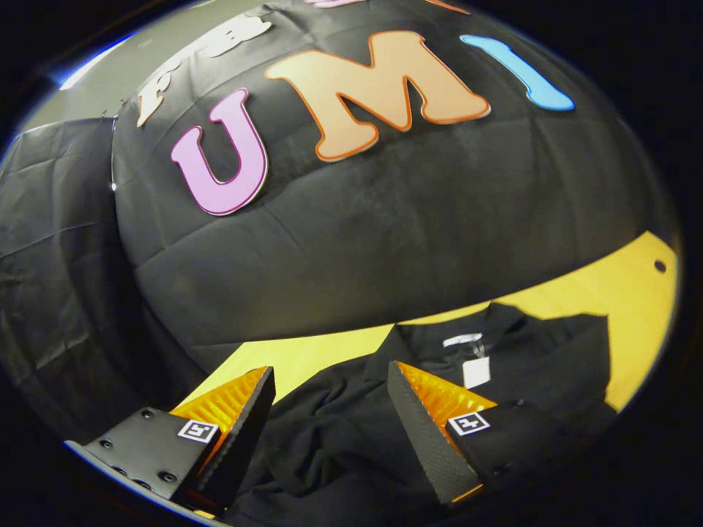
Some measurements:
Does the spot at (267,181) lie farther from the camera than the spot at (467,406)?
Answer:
yes
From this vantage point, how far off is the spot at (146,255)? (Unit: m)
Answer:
0.531
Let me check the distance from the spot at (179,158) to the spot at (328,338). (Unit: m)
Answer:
0.607
